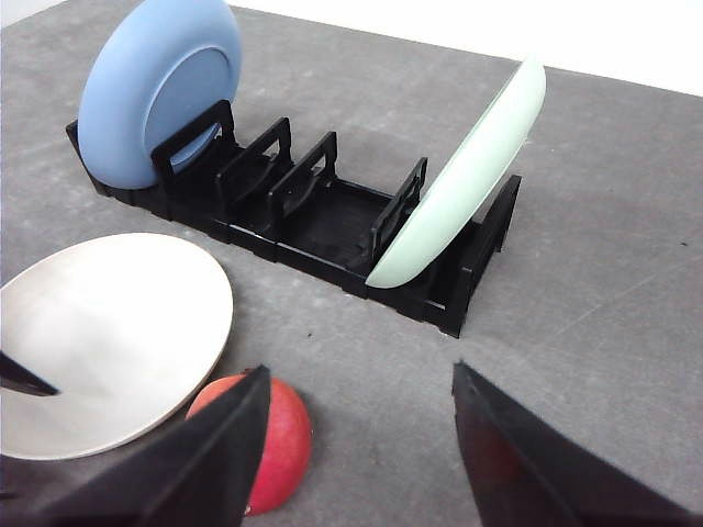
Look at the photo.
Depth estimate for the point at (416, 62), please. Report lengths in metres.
About 0.690 m
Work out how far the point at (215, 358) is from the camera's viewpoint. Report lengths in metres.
About 0.361 m
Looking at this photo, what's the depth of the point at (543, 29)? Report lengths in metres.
About 0.653 m
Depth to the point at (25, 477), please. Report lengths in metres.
About 0.326 m
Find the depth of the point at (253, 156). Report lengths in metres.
About 0.448 m
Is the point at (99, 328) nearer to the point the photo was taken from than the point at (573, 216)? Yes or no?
Yes
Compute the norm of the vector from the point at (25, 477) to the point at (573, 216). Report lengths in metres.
About 0.487 m
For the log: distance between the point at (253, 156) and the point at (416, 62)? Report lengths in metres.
About 0.349 m
